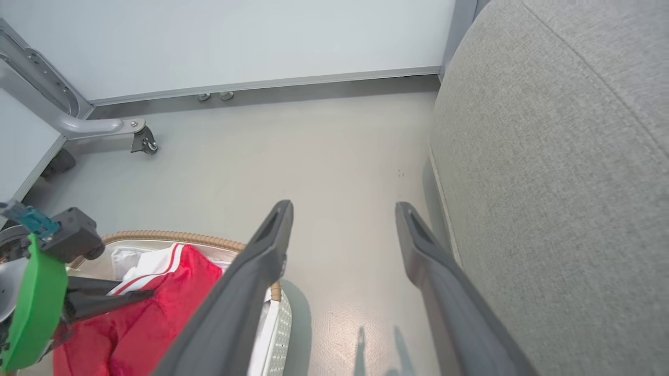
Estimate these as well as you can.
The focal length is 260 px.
Question: How far does point x=207, y=24 lie from the point of view of this shot?
Answer: 51.4cm.

Question: how far between point x=160, y=115 and point x=375, y=30
Answer: 62.8cm.

Question: distance from camera to point x=554, y=308?
Answer: 15.1cm.

Question: Let me know whether point x=518, y=275 is farther from the camera than 10cm. Reply YES or NO.
Answer: YES.

Question: From where this photo was taken, how far away is point x=59, y=247?
Answer: 21.1cm.

